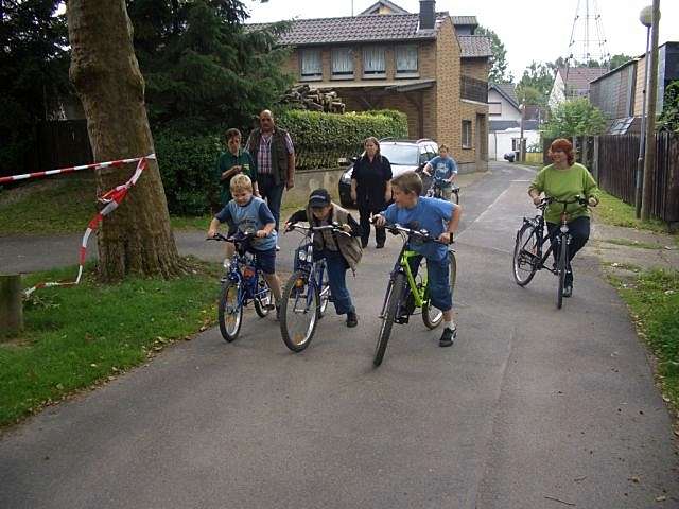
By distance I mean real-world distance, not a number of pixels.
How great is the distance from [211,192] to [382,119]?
42.4 feet

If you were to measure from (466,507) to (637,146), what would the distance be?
60.6ft

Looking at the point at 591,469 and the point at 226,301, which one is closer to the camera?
the point at 591,469

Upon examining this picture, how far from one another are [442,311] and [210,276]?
3.67 m

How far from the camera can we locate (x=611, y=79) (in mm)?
40594

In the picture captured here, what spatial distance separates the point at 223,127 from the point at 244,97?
32.1 inches

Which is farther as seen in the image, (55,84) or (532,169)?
(532,169)

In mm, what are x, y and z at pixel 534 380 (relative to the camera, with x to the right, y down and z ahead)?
(1488, 961, 6168)

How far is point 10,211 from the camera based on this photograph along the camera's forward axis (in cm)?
1636

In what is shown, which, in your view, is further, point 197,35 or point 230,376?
point 197,35

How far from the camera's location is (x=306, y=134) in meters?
20.6

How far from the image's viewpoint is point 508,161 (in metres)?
63.9

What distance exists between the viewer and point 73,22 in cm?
885

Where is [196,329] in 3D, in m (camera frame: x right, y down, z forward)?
(-1.36, 0.71, 7.71)

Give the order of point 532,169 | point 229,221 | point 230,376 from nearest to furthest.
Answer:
point 230,376
point 229,221
point 532,169

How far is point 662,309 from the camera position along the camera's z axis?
864cm

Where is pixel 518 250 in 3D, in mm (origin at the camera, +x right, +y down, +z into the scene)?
(2207, -46, 9961)

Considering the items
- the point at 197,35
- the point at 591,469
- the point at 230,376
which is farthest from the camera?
the point at 197,35

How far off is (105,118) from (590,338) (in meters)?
5.62

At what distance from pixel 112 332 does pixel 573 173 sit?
540cm

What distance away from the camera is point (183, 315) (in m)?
8.05

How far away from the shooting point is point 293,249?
41.9 ft

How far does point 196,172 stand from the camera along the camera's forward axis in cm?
1619
